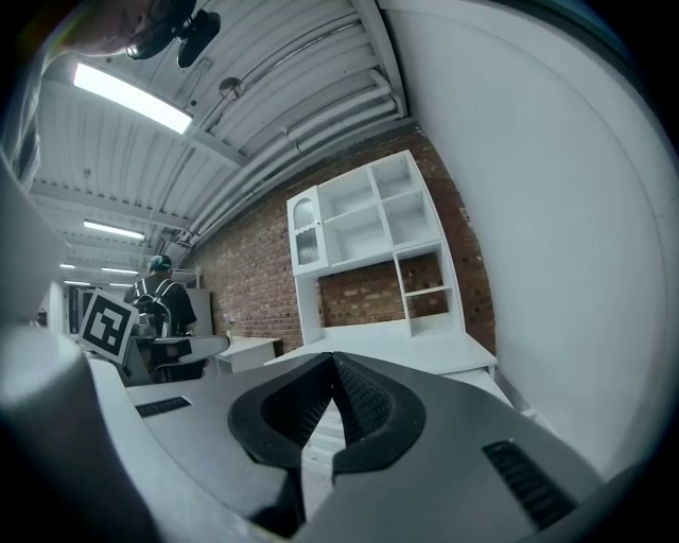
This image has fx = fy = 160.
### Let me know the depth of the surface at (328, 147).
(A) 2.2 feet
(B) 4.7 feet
B

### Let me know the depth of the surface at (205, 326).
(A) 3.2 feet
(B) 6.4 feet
B

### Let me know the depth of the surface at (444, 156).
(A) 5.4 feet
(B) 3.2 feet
B

